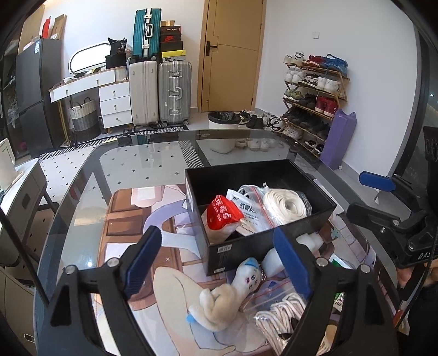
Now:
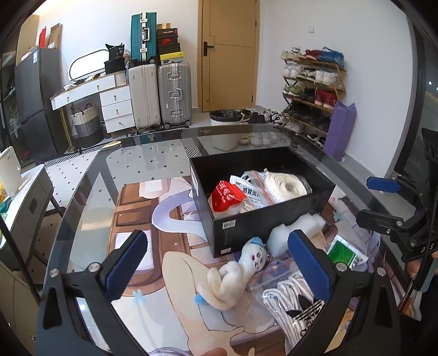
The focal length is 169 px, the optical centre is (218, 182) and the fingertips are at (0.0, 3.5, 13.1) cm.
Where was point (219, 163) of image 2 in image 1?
[215, 174]
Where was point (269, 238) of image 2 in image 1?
[264, 258]
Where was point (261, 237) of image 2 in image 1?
[256, 258]
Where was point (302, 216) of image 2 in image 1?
[300, 236]
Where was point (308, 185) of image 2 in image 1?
[308, 202]
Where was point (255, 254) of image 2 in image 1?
[250, 276]
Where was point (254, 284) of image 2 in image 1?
[248, 306]
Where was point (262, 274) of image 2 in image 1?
[255, 296]
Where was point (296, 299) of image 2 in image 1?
[289, 322]
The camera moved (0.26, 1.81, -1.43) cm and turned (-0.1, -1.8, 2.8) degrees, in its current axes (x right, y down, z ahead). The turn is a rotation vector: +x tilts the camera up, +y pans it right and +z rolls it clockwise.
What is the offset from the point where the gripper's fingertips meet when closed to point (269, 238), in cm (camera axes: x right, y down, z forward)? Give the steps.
In image 1: (264, 258)
Lens distortion: too large to triangulate
Depth by eye ≈ 19.0 cm
Right of the camera ≈ 6.2 cm
Down from the camera ≈ 6.9 cm
From the fingertips = (right, down, depth) − fingertips = (6.2, 6.9, 19.0) − (0.0, 3.5, 13.1) = (6.2, 3.4, 5.9) cm
Is that point where the fingertips would close? no
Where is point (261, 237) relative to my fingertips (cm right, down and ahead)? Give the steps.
In image 1: (256, 258)
Lens distortion: too large to triangulate
Depth by eye ≈ 19.1 cm
Right of the camera ≈ 5.2 cm
Down from the camera ≈ 6.7 cm
From the fingertips = (right, down, depth) − fingertips = (5.2, 6.7, 19.1) − (0.0, 3.5, 13.1) = (5.2, 3.2, 6.0) cm
Is that point where the fingertips would close? no
